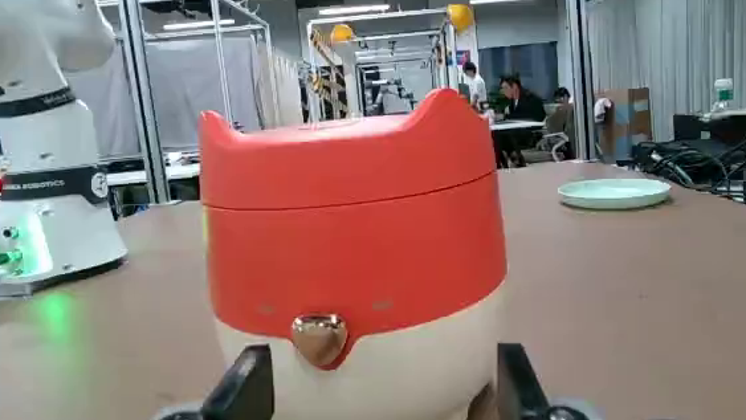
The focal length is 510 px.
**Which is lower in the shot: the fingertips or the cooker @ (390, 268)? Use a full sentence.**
The fingertips are lower in the shot.

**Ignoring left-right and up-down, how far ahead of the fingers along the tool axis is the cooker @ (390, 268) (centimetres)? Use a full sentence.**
The approach-axis offset between the TCP and the cooker @ (390, 268) is 8.4 centimetres.

